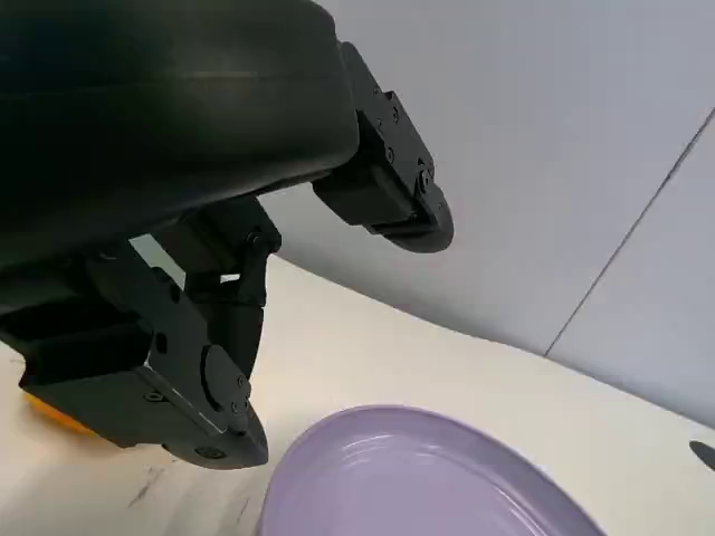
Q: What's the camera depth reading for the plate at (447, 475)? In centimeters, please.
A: 27.4
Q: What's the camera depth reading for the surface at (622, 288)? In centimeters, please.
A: 49.7
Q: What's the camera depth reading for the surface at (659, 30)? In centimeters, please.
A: 39.9
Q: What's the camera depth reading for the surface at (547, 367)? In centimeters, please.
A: 51.2
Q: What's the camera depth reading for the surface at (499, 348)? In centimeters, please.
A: 51.1
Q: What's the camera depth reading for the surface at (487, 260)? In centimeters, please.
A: 50.5
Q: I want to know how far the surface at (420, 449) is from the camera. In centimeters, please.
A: 28.2
